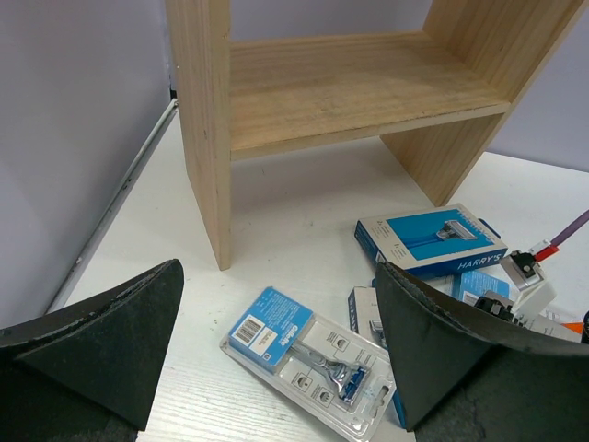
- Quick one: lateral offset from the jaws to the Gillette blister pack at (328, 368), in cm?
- Should be 4.4 cm right.
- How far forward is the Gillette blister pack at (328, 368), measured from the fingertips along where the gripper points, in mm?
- Approx. 51 mm.
